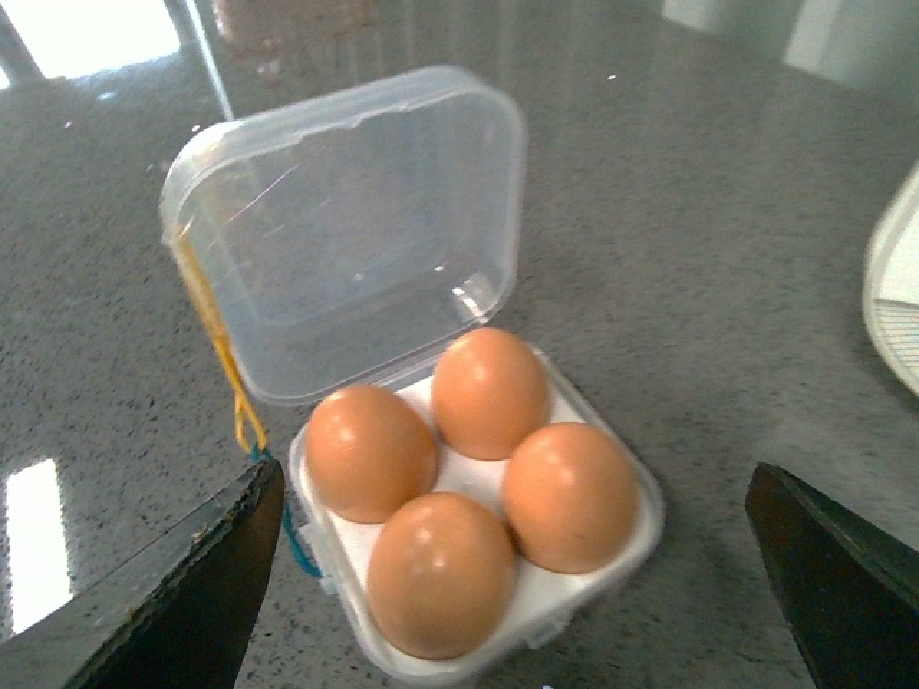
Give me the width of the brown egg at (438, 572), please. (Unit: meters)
Approx. 0.041 m
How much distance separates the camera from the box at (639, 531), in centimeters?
Approx. 17.4 cm
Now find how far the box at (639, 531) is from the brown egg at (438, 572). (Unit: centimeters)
Approx. 6.6 cm
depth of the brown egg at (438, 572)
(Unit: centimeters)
Approx. 14.7 cm
